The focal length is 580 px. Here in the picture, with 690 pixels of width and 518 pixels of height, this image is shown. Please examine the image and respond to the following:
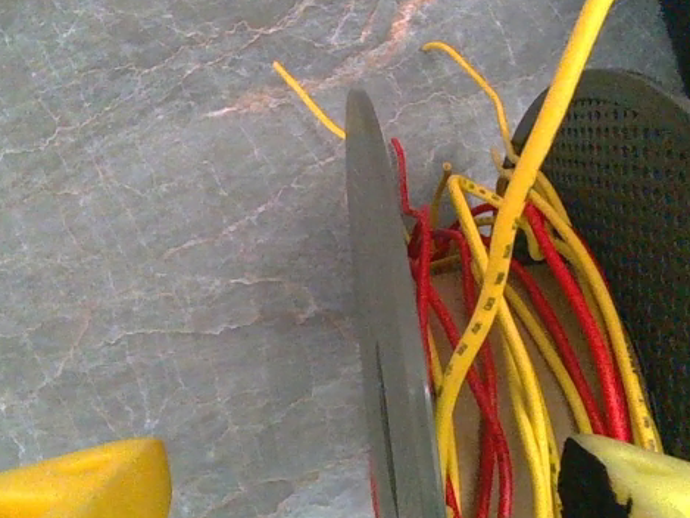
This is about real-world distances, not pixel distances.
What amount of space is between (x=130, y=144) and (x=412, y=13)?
5.72 inches

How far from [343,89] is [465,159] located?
2.62 inches

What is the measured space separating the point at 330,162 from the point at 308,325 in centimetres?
7.8

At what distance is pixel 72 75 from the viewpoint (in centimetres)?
26.6

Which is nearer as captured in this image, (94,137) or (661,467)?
(661,467)

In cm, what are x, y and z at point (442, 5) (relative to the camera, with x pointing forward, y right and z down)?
(26.9, 4.6, -11.9)

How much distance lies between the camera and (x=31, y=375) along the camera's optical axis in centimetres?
27.4

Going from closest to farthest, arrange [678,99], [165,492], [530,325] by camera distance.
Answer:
1. [165,492]
2. [678,99]
3. [530,325]

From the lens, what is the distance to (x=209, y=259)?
0.895ft

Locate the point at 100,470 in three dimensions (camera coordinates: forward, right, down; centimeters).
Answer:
(8.1, -3.4, 2.9)

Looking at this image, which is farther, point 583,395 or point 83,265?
point 83,265

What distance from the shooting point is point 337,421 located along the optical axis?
27.9 centimetres

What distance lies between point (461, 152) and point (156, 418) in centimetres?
19.3

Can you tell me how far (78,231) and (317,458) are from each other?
0.16 metres

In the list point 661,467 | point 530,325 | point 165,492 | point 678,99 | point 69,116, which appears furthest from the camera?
point 69,116

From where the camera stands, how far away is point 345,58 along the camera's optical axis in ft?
0.88

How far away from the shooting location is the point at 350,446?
11.04 inches

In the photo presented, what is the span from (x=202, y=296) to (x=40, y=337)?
79 mm

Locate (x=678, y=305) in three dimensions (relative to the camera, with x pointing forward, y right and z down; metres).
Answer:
(0.122, 0.071, 0.010)

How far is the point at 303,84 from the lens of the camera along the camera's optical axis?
0.883 ft

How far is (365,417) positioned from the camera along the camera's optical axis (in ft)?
0.92

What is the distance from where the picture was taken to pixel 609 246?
14.8 centimetres
